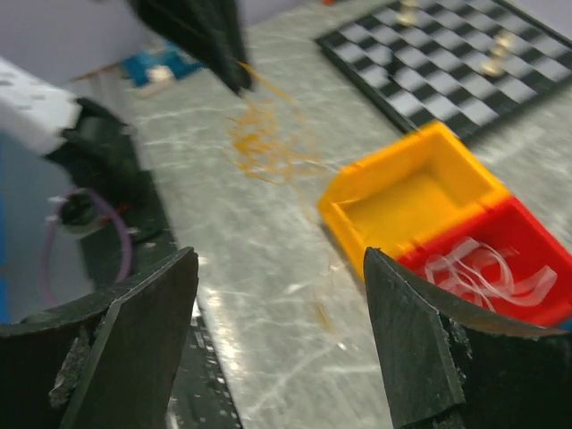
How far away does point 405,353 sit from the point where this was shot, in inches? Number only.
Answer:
3.7
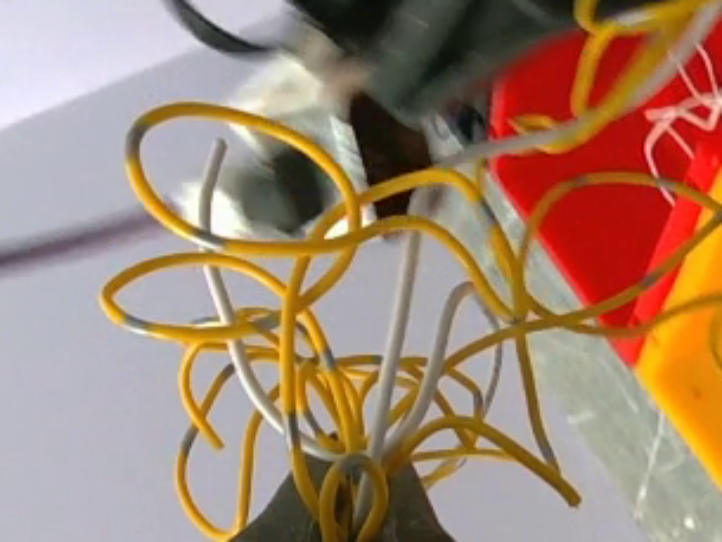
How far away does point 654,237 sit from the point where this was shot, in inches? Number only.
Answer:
16.1
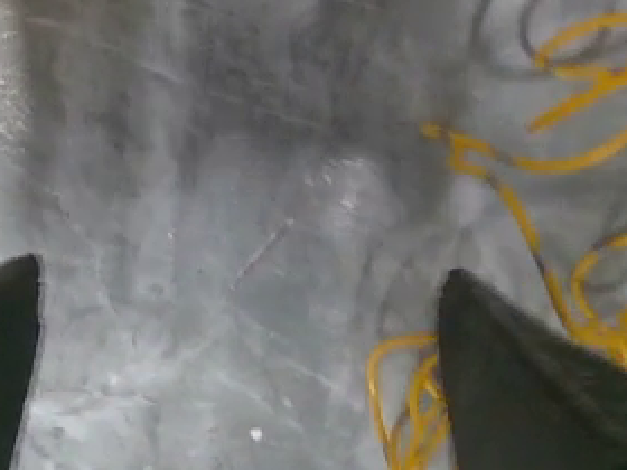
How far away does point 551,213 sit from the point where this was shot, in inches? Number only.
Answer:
6.5
